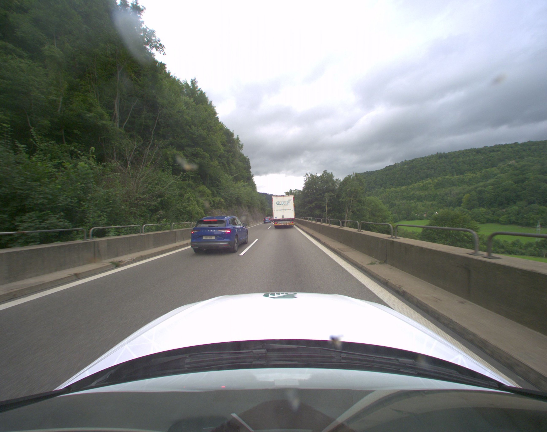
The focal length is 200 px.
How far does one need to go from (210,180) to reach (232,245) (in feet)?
77.4

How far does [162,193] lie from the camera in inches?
673

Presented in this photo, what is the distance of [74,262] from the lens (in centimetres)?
590

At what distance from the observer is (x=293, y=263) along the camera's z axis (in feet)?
20.9

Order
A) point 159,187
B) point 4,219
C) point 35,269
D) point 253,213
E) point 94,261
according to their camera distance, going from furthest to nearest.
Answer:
point 253,213
point 159,187
point 4,219
point 94,261
point 35,269

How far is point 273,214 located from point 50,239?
56.8 feet

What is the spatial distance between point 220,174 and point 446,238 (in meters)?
70.8

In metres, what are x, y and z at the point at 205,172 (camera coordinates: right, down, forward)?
(-10.10, -5.85, 28.91)

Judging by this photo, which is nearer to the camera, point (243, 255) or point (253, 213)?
point (243, 255)

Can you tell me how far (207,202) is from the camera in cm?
2444

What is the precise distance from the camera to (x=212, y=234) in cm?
721

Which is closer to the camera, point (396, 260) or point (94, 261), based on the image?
point (396, 260)

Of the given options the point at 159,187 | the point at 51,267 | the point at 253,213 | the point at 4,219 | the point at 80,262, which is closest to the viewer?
the point at 51,267

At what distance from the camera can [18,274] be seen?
461cm

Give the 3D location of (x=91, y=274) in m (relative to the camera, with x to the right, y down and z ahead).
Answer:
(-5.12, 1.61, 5.62)

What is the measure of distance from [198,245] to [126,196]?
10.1 metres

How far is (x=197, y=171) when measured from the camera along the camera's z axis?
81.7 feet

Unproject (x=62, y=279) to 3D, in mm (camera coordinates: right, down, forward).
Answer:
(-5182, 1547, 4940)

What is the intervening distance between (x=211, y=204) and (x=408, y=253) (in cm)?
2238

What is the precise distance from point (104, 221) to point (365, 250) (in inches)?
514

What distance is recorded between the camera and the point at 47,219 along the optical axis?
8.61m

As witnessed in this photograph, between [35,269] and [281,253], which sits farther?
[281,253]

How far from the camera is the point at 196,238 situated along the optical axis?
7145mm
